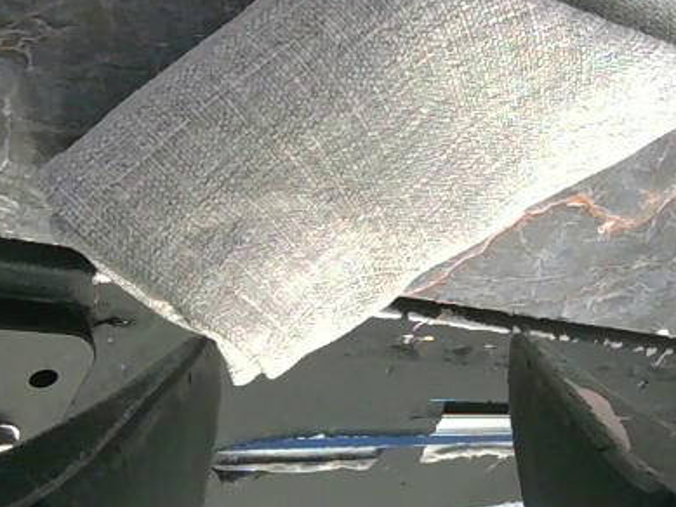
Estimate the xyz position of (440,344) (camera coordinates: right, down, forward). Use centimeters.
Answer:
(3.6, 3.2, 25.8)

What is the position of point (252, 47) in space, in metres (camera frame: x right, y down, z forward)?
(-0.014, -0.035, 0.128)

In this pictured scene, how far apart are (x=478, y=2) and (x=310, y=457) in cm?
17.7

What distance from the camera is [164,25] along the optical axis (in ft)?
0.46

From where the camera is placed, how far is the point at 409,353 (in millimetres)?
252

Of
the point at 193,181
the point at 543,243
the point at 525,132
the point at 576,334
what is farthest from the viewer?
the point at 576,334

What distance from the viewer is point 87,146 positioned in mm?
125

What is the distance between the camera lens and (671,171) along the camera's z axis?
24.7cm

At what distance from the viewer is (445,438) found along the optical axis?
11.96 inches

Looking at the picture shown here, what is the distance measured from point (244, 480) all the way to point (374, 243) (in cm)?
12.0

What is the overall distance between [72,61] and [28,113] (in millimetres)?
13

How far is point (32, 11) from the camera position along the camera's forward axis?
0.13 metres

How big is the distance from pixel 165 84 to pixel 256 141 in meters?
0.02

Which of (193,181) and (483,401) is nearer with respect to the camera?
(193,181)

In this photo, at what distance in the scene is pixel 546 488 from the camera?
0.378 ft

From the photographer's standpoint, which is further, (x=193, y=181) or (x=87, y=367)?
(x=87, y=367)

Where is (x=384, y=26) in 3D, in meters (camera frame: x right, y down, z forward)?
(0.008, -0.039, 0.130)

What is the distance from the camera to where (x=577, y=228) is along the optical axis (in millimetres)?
246

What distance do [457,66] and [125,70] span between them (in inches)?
2.44

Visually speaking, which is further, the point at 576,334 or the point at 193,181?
the point at 576,334

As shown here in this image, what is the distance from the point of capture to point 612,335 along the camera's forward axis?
317mm

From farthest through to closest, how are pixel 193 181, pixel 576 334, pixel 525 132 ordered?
1. pixel 576 334
2. pixel 525 132
3. pixel 193 181

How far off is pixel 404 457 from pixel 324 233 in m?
0.17
